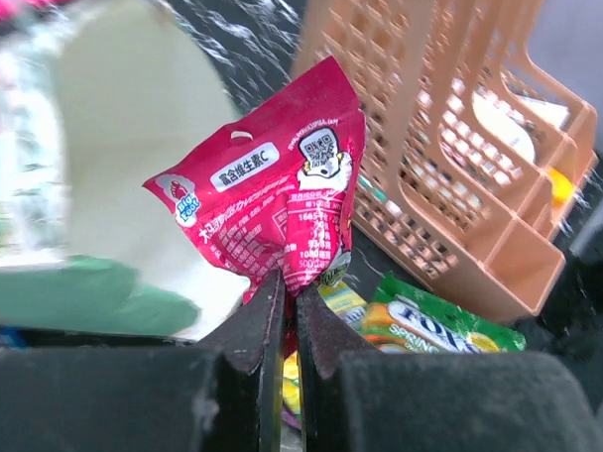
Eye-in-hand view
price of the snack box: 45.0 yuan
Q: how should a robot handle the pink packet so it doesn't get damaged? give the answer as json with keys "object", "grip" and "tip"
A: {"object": "pink packet", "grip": "gentle pinch", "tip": "hold it lightly and move slowly so the wrapper doesn't tear"}
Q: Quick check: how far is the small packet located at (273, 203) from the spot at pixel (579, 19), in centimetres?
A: 69.0 centimetres
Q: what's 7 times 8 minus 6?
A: it's 50
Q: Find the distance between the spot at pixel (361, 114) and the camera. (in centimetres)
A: 12.6 centimetres
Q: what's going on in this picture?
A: a dark gripper is holding a crumpled pink packet with white chinese text above a dark marbled surface, with a tan plastic basket and a green packet nearby.
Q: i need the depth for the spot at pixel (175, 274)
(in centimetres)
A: 37.9 centimetres
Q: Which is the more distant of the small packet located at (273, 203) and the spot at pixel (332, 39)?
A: the spot at pixel (332, 39)
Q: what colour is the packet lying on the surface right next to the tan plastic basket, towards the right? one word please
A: green
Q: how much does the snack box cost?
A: the snack box costs 45.0 yuan.
